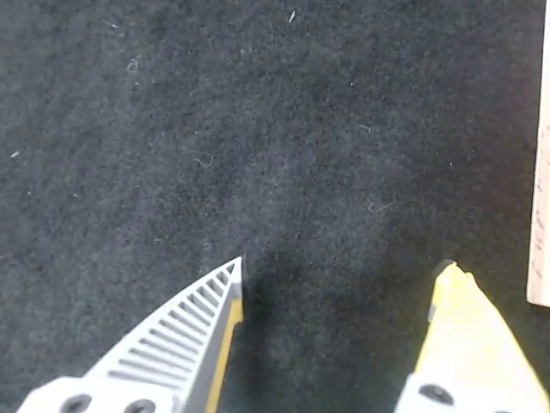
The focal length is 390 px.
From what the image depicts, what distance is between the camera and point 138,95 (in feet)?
0.52

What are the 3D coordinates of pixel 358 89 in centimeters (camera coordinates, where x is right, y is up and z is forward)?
(3.4, 4.7, 15.7)

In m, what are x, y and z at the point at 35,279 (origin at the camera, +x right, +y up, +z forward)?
(-0.093, -0.029, 0.152)

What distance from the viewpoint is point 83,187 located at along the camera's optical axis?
0.513ft

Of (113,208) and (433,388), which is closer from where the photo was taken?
(433,388)

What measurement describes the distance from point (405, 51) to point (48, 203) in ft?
0.51

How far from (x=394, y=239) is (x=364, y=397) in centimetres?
5.8

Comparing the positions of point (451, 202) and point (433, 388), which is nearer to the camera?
point (433, 388)

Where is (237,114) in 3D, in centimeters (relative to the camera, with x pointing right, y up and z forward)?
(-1.5, 3.7, 15.8)

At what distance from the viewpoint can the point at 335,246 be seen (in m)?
0.15

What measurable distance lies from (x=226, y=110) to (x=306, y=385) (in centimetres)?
11.0

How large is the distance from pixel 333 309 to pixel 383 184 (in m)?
0.05

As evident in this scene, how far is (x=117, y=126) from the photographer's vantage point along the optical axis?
0.518ft

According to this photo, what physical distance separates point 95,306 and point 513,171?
0.17 metres

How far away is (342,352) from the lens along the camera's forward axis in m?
0.14

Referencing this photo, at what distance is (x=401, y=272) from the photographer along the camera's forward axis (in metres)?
0.15

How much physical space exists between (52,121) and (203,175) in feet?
0.22

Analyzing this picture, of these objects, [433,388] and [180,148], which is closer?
[433,388]

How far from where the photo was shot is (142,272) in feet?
0.50

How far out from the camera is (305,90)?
0.517 feet

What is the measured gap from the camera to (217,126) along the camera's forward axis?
0.16 m
